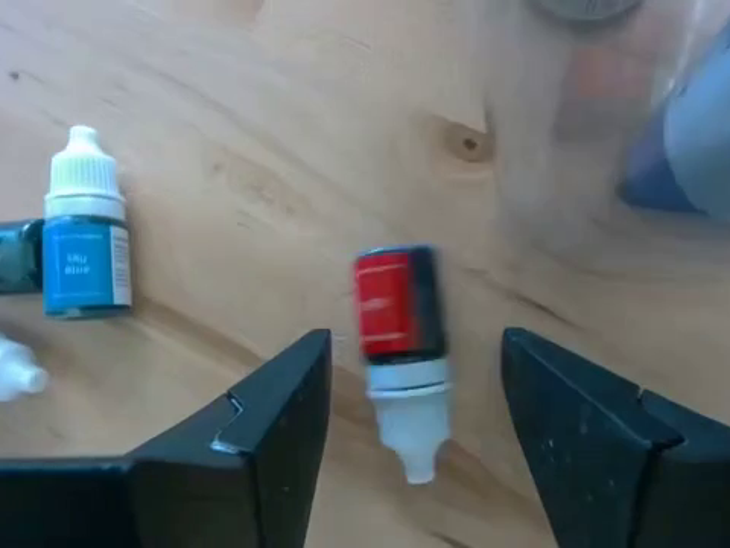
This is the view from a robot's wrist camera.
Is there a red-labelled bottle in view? yes
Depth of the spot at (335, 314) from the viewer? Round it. approx. 0.11 m
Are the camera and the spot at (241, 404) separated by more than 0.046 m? yes
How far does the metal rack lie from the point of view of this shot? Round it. no metal rack in this image
